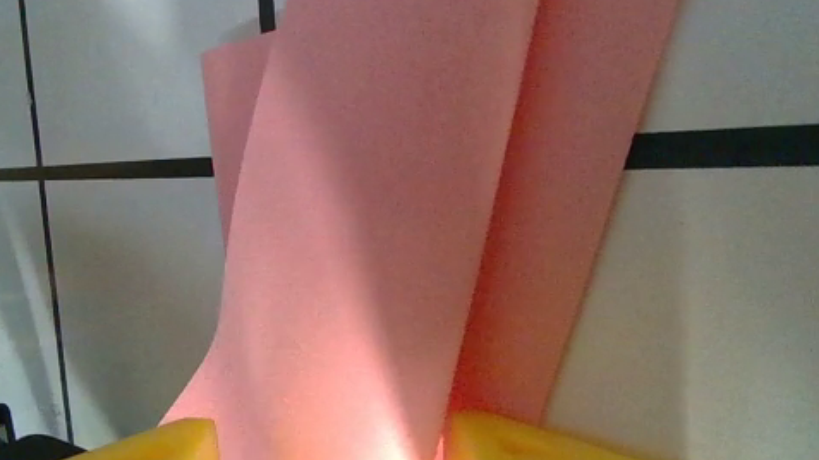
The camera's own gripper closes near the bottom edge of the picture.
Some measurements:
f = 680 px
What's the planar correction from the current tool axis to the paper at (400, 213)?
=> 9mm to the right, 32mm up
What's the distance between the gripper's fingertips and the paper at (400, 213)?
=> 35mm
